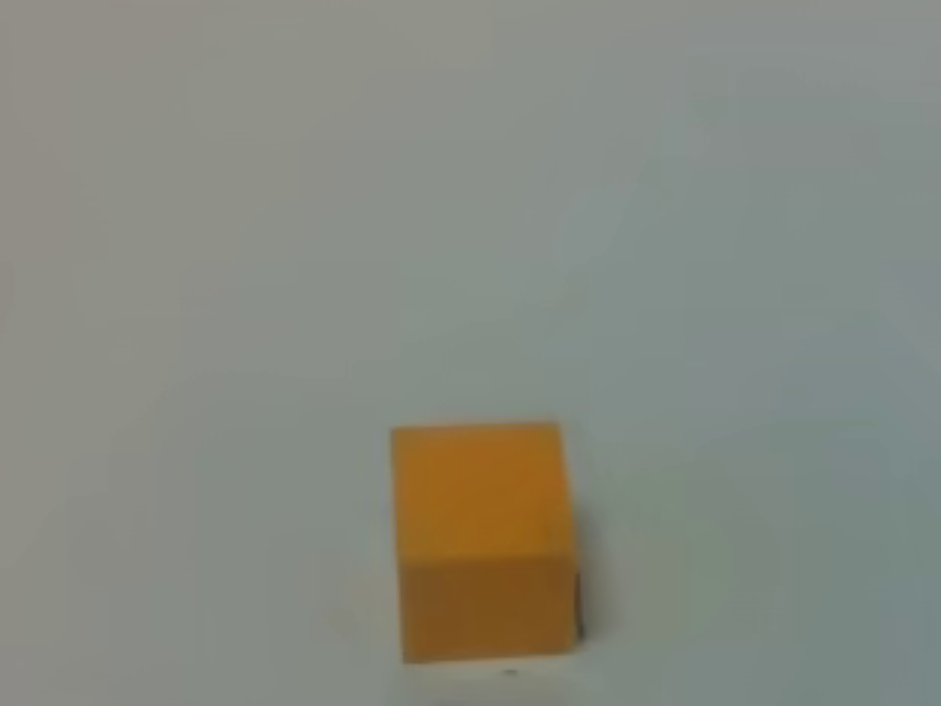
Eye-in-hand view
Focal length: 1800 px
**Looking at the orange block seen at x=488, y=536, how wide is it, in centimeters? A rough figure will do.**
about 4 cm

